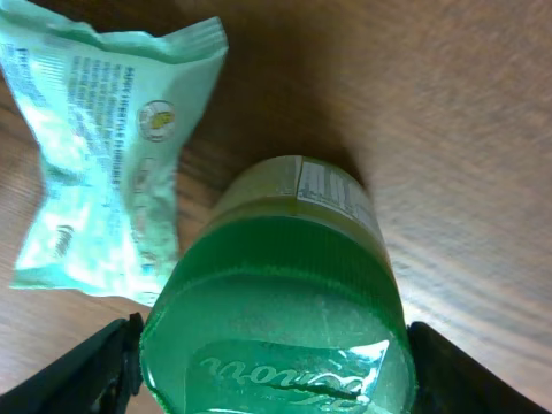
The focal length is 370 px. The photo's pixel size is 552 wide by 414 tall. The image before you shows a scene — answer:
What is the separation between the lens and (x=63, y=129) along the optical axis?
12.9cm

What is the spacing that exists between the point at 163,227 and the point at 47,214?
4.8 cm

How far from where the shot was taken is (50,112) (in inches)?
4.90

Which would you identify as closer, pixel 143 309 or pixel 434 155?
pixel 434 155

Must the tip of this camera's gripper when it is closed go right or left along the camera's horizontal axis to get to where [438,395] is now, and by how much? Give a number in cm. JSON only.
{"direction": "right", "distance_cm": 3.6}

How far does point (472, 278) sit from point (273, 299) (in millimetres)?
133

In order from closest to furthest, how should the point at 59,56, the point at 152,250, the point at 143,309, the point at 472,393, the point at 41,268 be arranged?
the point at 472,393 < the point at 59,56 < the point at 152,250 < the point at 41,268 < the point at 143,309

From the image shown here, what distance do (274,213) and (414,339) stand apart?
4.3 cm

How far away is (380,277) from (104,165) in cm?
8.7

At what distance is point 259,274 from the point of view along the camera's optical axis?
0.235 feet

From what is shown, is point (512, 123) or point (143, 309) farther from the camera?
point (143, 309)

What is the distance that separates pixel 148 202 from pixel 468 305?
0.15 m

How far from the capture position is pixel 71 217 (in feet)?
0.48

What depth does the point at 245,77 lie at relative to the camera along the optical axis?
14.6 cm

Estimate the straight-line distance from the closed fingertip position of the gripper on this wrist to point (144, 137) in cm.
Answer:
7.0

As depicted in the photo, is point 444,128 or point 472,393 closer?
point 472,393

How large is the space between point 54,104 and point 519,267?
0.19m

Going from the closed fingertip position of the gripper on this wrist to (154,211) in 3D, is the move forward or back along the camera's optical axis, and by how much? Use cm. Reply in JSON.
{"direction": "forward", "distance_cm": 4.6}

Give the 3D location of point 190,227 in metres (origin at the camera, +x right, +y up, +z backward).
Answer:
(-0.040, -0.009, -0.172)

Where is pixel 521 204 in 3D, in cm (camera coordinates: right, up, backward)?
(10.1, 0.1, -15.5)

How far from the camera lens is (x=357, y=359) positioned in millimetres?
74

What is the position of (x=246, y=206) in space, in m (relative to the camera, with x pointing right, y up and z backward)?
(-0.008, 0.000, -0.097)

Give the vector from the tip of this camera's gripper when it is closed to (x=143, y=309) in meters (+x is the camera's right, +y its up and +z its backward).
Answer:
(-0.066, -0.019, -0.098)

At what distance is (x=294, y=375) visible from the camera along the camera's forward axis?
7.6 centimetres

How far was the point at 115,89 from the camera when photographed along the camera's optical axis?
107 mm

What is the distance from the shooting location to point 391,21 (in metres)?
0.14

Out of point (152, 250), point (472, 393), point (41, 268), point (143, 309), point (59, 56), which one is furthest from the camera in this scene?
point (143, 309)
